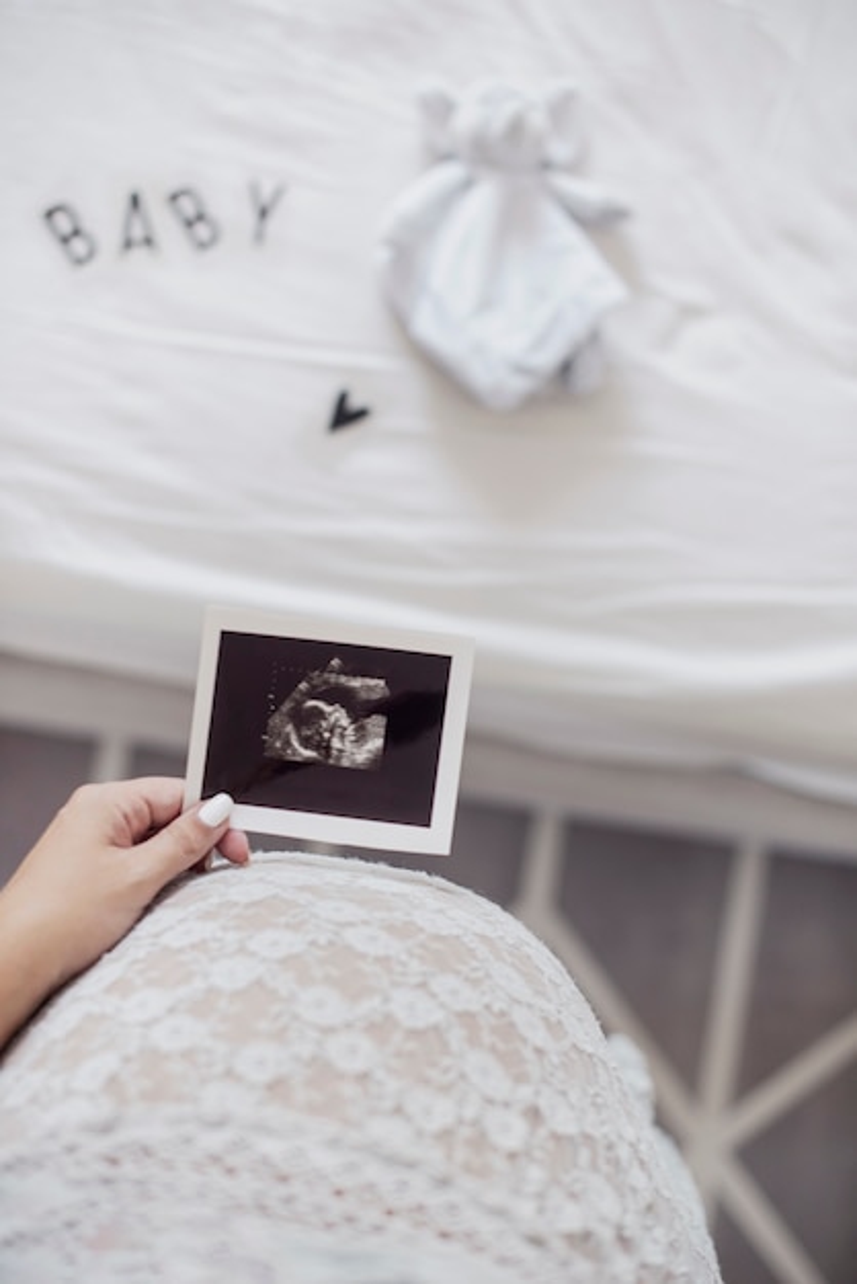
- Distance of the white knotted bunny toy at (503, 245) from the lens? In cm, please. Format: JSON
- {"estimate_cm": 122.6}
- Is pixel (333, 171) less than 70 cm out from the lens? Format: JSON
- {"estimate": false}
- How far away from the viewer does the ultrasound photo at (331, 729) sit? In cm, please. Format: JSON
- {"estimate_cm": 78.2}
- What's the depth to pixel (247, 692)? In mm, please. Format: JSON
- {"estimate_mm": 780}
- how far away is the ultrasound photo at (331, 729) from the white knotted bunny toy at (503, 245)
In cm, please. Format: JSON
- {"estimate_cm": 54.5}
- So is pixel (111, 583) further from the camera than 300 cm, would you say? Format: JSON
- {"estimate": false}
